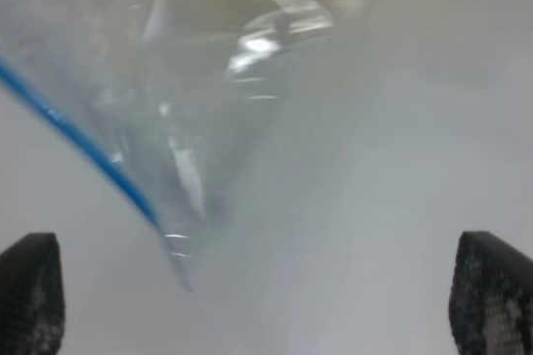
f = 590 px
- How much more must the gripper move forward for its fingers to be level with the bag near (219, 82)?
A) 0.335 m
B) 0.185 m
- B) 0.185 m
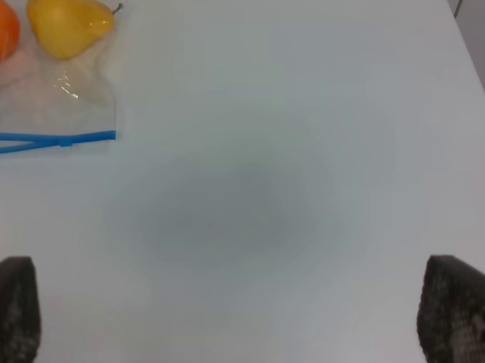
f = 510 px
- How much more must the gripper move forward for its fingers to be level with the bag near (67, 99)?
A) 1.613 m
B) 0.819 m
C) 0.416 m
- C) 0.416 m
